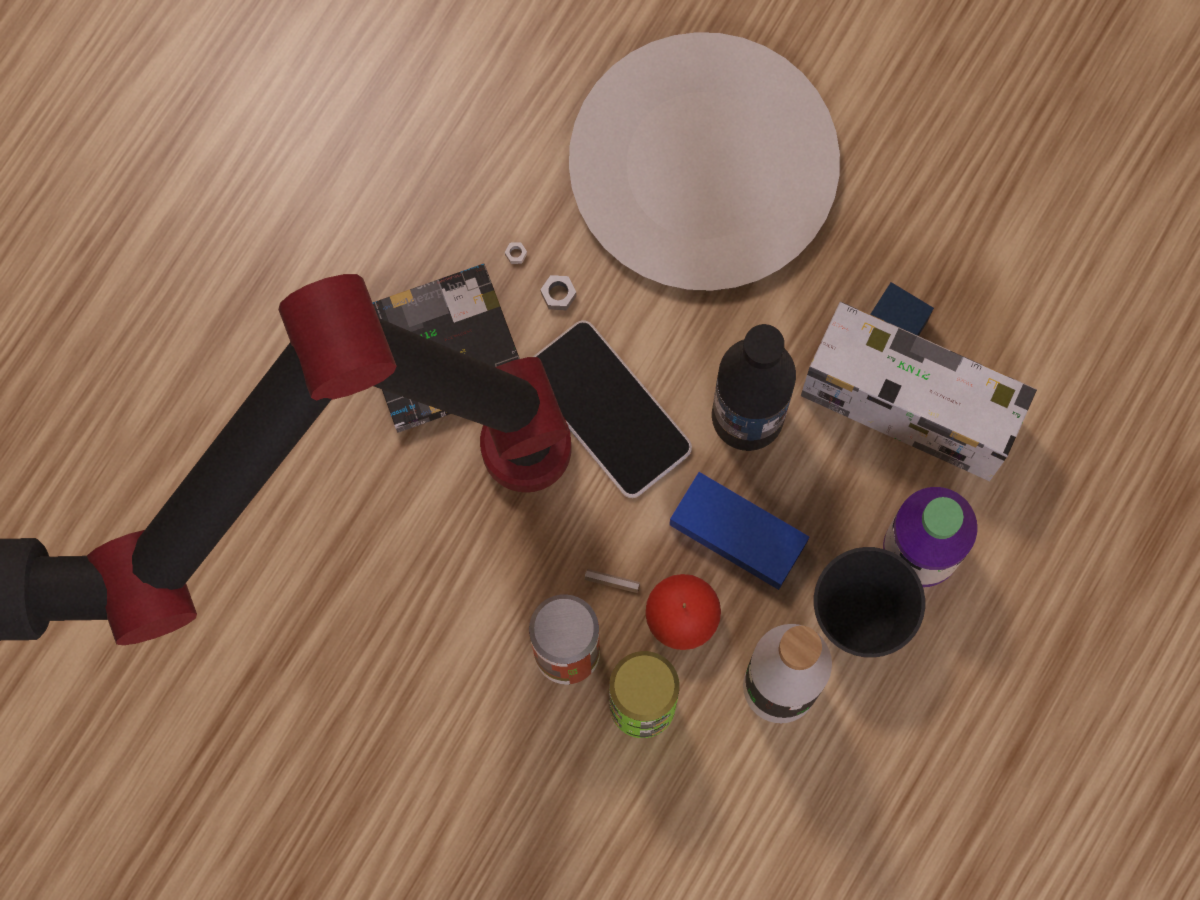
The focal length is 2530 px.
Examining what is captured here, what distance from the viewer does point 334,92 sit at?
7.046 feet

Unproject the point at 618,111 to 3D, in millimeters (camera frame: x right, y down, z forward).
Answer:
(16, -285, 2131)

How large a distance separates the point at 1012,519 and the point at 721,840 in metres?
0.353

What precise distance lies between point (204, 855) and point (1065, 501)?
2.463 feet

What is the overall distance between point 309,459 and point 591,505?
235mm

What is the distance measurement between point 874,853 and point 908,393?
36.6 centimetres

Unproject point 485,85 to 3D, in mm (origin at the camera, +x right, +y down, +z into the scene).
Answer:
(-97, -309, 2148)

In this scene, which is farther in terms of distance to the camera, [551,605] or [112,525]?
[112,525]

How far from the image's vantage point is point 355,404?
208.9 cm

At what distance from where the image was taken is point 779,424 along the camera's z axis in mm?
2028

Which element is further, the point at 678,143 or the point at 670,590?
the point at 678,143

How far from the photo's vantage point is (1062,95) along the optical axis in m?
2.144

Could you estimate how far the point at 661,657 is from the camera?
1911 mm

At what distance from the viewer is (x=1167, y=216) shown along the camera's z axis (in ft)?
6.956

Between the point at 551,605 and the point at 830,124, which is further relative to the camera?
the point at 830,124

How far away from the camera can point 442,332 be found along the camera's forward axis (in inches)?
81.76

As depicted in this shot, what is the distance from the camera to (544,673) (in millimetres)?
2019
